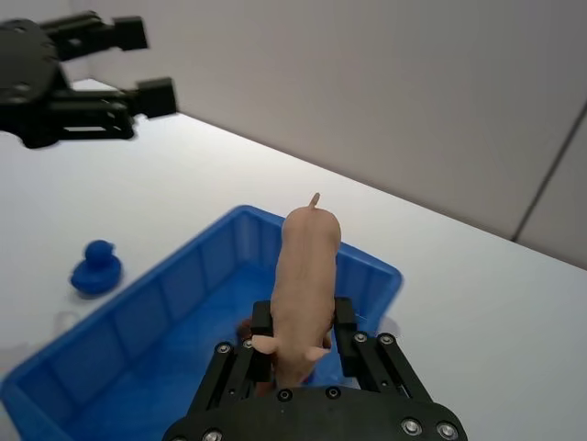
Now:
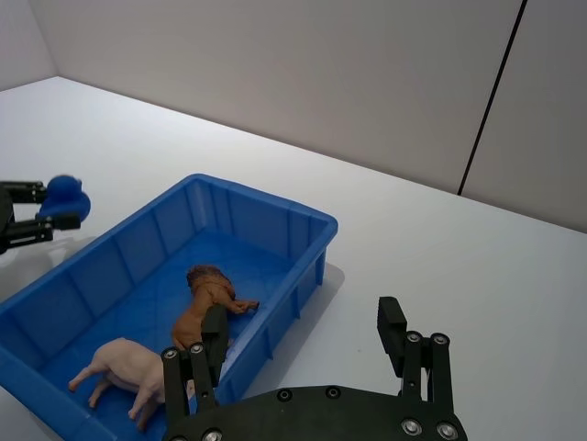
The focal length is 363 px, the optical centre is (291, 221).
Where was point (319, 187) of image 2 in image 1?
[365, 222]
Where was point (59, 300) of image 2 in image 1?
[97, 345]
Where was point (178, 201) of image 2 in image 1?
[224, 234]
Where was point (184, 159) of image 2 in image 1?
[222, 179]
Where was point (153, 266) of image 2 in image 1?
[193, 303]
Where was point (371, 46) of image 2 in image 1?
[435, 79]
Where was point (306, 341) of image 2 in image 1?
hidden
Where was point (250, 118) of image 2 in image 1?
[291, 140]
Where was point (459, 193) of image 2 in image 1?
[514, 239]
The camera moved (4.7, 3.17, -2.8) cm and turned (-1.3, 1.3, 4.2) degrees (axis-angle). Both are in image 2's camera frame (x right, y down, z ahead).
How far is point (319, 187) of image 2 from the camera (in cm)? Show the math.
Match in image 1: (365, 222)
Lens distortion: small
With the camera's turn undone = (365, 222) rotated by (1.3, -1.3, -4.2) degrees = (356, 209)
Parallax in x = 356 - 319 = 37 px
Pixels from centre = 356 - 291 = 65 px
Depth = (focal length * move right - pixels from centre * move ahead) / parallax = (363 * 4.7 - 65 * (-2.8)) / 37 = (1706.1 - (-182)) / 37 = 1888.1 / 37 = 51.0 cm
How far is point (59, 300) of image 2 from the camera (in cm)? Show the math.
Match in image 1: (97, 345)
Lens distortion: small
With the camera's turn undone = (97, 345) rotated by (1.3, -1.3, -4.2) degrees = (97, 352)
Parallax in y = 352 - 300 = 52 px
Pixels from centre = 352 - 221 = 131 px
Depth = (focal length * move down - pixels from centre * move ahead) / parallax = (363 * 3.17 - 131 * (-2.8)) / 52 = (1150.71 - (-366.8)) / 52 = 1517.51 / 52 = 29.2 cm
